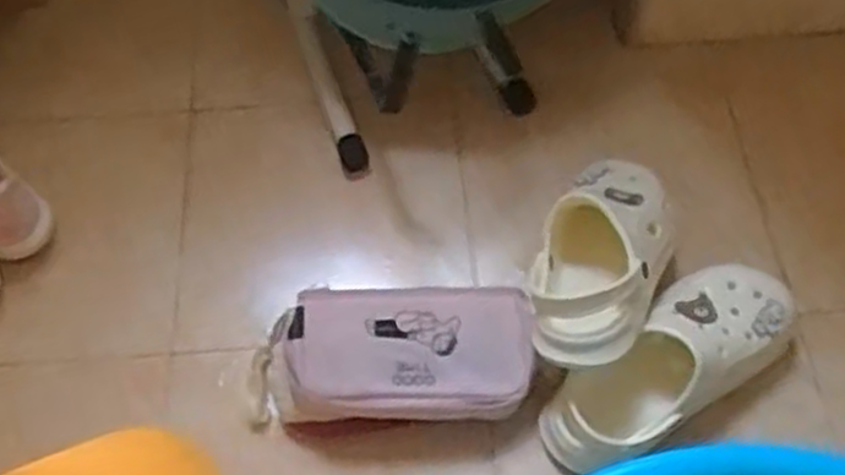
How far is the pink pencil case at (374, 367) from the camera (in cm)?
85.3
